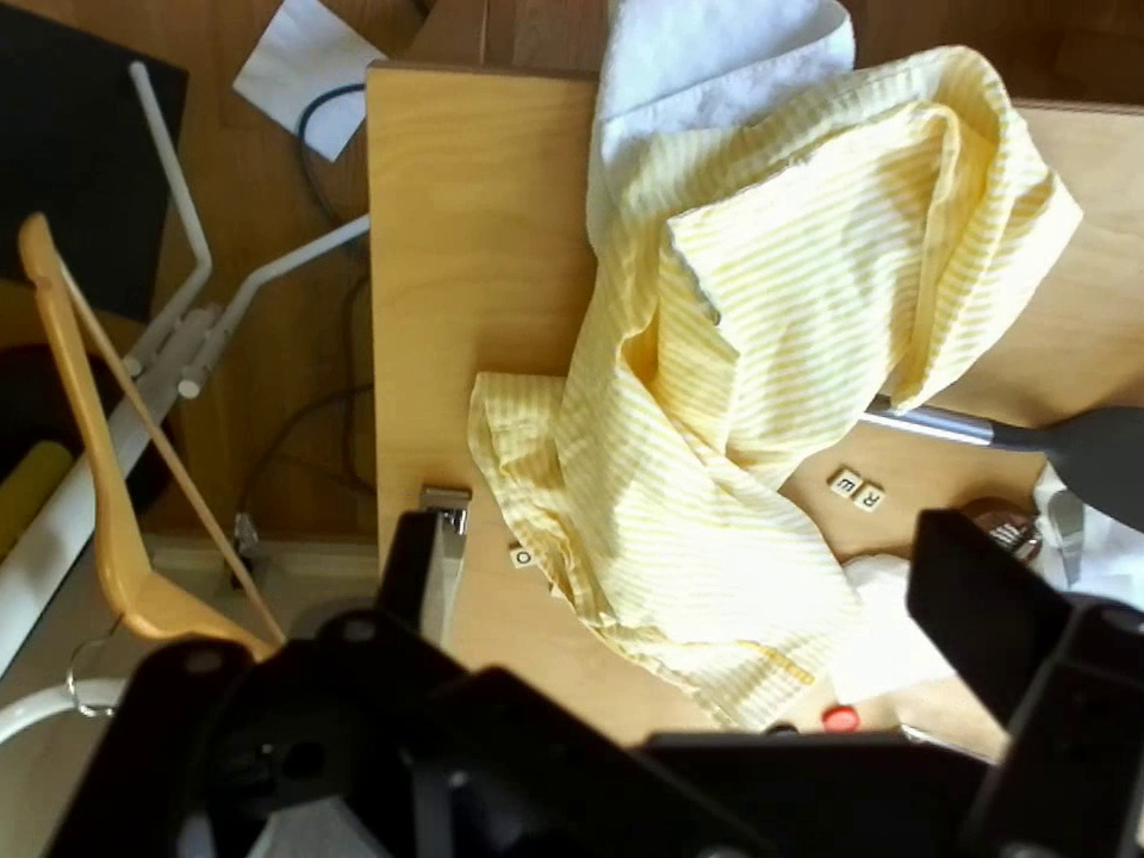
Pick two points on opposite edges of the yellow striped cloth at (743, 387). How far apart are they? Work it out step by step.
True span ≈ 44.4 cm
Edge pixels: (583, 623), (973, 51)
Span in pixels = sqrt((973 - 583)^2 + (623 - 51)^2) = 692 px
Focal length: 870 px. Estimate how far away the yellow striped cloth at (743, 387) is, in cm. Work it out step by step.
Distance from the camera = focal length * true span / span in pixels = 870 * 44.4 / 692 = 55.8 cm
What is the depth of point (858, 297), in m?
0.514
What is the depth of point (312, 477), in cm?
150.6
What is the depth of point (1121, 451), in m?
0.609
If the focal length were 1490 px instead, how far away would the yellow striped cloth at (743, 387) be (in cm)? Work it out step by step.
Distance from the camera = focal length * true span / span in pixels = 1490 * 44.4 / 692 = 95.6 cm
